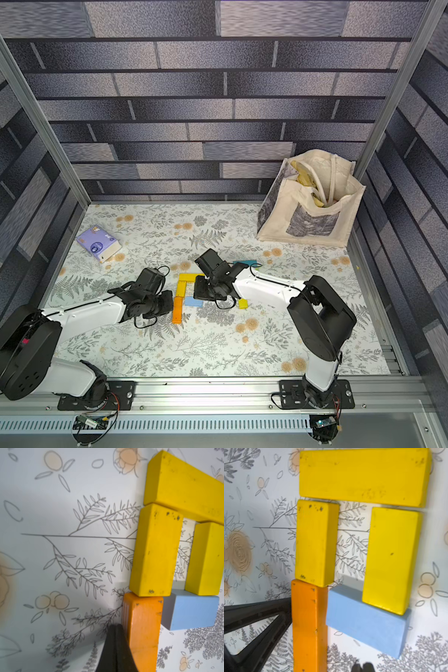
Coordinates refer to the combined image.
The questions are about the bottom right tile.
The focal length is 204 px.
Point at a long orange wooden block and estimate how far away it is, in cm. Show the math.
Location: (309, 632)
Endpoints: (292, 633), (327, 633)
Size in the image = 327 − 292 = 35 px
True size ≈ 3.1 cm
Depth = focal length × true size ÷ size in the image = 204 × 3.1 ÷ 35 = 18.1 cm
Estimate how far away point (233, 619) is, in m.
0.14
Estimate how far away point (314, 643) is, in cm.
17.1
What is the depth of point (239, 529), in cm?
21.7
